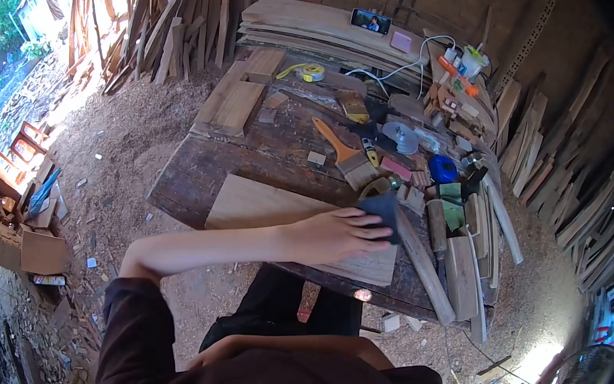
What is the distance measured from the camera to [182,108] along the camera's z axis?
1541 mm

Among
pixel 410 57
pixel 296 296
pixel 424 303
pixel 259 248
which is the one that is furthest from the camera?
pixel 410 57

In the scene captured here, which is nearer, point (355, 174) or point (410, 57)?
point (355, 174)

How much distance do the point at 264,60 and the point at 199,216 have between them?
433mm

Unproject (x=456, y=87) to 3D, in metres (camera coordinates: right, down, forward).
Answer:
(0.522, -0.360, 0.649)

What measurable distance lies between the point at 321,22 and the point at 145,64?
6.163 feet

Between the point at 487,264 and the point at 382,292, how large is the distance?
0.803 feet

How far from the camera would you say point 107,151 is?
134.4cm

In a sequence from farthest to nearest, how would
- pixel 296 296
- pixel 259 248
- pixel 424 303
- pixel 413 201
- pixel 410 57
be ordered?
pixel 410 57 → pixel 296 296 → pixel 413 201 → pixel 424 303 → pixel 259 248

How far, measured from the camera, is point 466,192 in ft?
1.515

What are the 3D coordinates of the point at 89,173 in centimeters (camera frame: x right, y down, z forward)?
(-160.6, -15.8, 121.9)

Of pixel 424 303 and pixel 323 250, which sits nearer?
pixel 323 250

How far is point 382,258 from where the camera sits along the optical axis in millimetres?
359

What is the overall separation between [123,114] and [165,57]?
0.623m

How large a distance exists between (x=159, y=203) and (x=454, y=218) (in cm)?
61.6

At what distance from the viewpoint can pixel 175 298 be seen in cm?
106.5

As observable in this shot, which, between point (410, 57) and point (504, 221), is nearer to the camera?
point (504, 221)

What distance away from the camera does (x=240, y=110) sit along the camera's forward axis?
18.17 inches

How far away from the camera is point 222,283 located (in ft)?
3.760

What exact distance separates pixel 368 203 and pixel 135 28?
9.343 feet

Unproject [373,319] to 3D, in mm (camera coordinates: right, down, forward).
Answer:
(384, 693, 1151)

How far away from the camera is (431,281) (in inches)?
14.64

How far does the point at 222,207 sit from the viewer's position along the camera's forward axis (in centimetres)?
35.9
